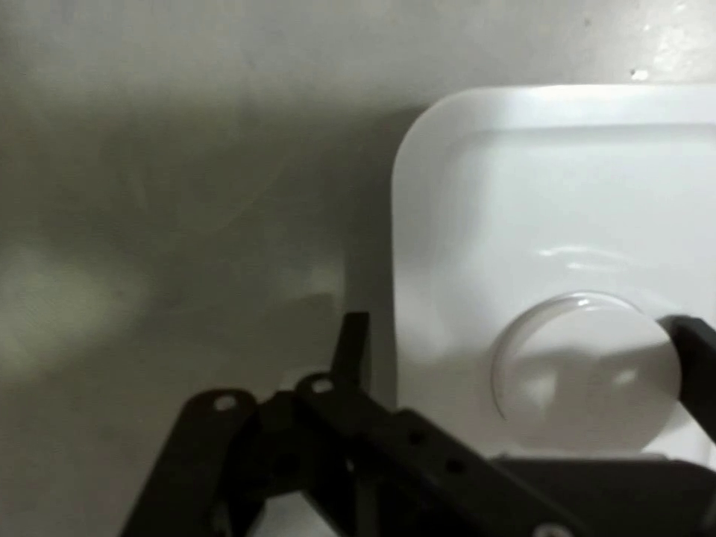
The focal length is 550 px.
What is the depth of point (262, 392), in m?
0.200
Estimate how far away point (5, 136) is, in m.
0.174
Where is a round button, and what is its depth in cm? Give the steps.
Position in the image: (587, 371)
Opposite edges: (493, 373), (679, 373)
Apparent span = 679 − 493 = 186 px
Physical span ≈ 5.0 cm
Distance from the camera = focal length × physical span ÷ apparent span = 550 × 5.0 ÷ 186 = 14.8 cm
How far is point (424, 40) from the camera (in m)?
0.167
